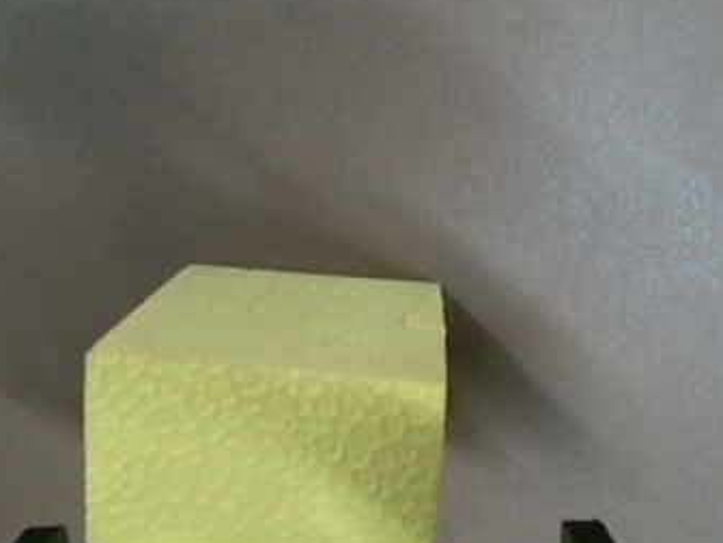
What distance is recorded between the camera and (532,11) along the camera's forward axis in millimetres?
177

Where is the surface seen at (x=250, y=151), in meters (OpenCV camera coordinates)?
(-0.025, -0.027, 0.189)

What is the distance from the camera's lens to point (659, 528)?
20.1cm

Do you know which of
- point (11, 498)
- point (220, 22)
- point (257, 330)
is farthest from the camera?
point (11, 498)

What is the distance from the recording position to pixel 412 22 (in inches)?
7.07

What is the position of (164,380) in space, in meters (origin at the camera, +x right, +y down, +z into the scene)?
(-0.031, 0.017, 0.134)

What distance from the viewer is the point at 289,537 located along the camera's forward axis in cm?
13.7

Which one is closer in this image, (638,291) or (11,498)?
(638,291)

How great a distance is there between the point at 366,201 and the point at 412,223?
0.037 ft

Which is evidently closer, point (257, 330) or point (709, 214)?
point (257, 330)

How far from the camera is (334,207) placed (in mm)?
190

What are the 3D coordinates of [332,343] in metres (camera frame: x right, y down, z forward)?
(-0.005, 0.012, 0.147)

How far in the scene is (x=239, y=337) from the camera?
14.7 cm

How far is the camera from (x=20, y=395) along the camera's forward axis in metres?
0.21

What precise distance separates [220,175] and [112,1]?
0.04 metres

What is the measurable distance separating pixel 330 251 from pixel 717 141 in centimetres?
8.9

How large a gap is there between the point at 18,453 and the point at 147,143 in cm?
8.5

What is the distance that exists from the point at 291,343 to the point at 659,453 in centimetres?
10.1

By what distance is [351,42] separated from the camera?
0.596 feet

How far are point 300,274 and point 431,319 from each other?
0.04m

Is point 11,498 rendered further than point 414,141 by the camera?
Yes

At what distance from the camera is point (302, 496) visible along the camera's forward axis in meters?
0.14

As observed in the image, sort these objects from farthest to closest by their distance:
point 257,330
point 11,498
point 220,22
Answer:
point 11,498, point 220,22, point 257,330
